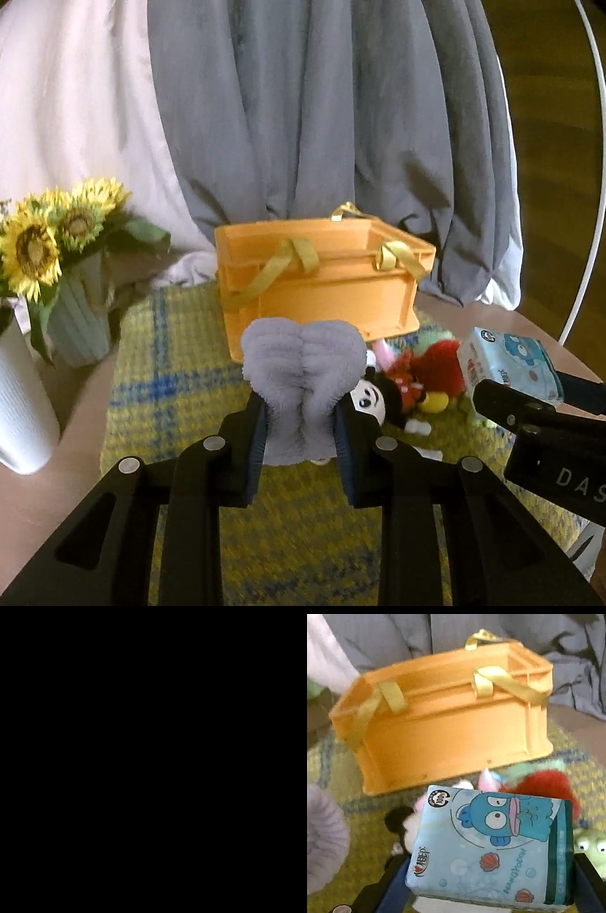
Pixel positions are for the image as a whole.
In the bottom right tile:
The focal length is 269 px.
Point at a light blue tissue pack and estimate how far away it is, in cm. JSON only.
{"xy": [494, 847], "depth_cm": 10.5}
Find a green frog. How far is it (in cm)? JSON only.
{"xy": [598, 847], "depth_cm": 21.9}
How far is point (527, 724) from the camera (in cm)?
35.5
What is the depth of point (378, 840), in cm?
30.9
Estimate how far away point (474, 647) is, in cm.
42.8
